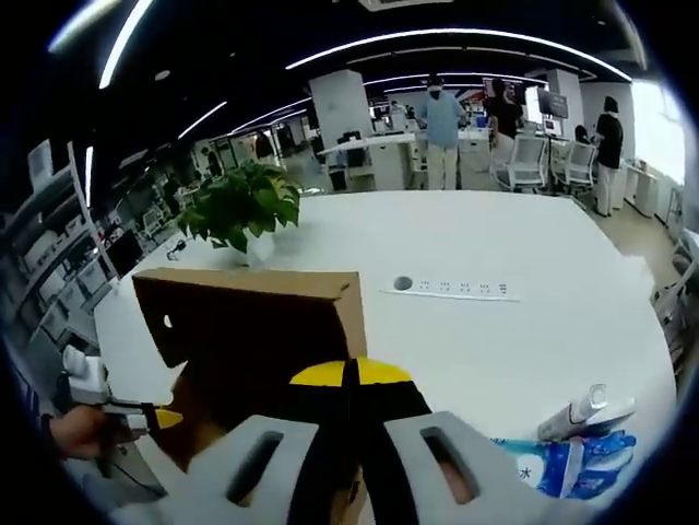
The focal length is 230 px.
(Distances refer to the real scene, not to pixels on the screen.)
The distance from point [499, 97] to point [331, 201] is 272.2 centimeters.
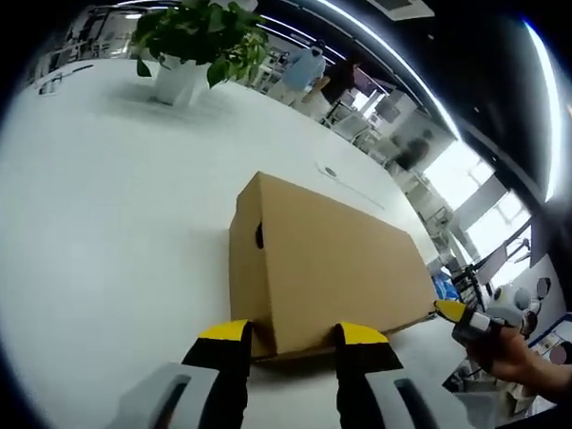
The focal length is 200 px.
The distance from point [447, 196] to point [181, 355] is 517.4 centimeters.
